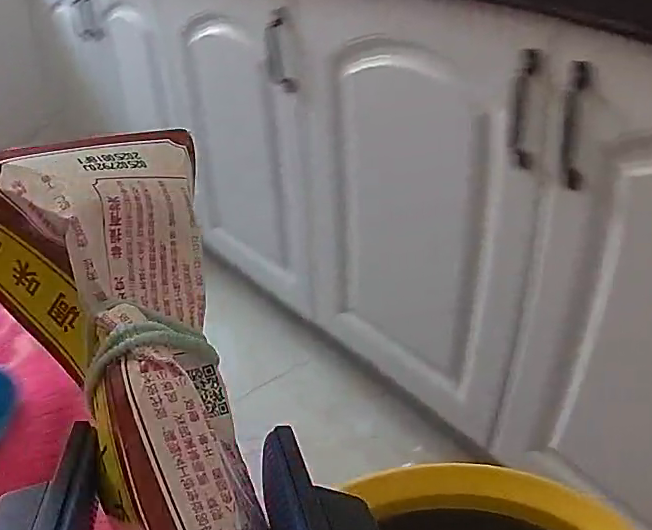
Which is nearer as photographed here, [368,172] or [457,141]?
[457,141]

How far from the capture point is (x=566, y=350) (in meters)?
0.661

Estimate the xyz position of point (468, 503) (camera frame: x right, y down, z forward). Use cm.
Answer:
(8.8, 13.4, 33.0)

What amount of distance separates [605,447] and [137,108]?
3.831 feet

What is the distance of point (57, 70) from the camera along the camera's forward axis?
1.648m

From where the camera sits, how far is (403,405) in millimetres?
1053

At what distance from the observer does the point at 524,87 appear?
565mm

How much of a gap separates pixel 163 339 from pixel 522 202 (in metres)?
0.591

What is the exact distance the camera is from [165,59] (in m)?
1.125

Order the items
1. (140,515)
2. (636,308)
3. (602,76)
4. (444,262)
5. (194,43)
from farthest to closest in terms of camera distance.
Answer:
(194,43)
(444,262)
(636,308)
(602,76)
(140,515)

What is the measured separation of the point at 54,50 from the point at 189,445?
1814mm

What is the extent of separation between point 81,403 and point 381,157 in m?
0.554

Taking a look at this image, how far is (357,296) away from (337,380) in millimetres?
222

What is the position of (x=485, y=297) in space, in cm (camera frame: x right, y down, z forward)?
(19.8, 3.8, 73.9)

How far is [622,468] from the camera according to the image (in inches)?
25.25

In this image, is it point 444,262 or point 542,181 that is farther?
point 444,262

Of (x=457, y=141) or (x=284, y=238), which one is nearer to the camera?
(x=457, y=141)

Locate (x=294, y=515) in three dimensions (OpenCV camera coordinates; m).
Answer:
(-0.004, 0.039, 0.091)

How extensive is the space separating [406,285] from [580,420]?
308mm

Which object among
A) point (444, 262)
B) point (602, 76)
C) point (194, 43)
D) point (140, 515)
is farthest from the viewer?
point (194, 43)

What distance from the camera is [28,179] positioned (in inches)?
4.32

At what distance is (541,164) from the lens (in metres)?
0.597

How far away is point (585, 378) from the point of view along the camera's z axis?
65.0cm
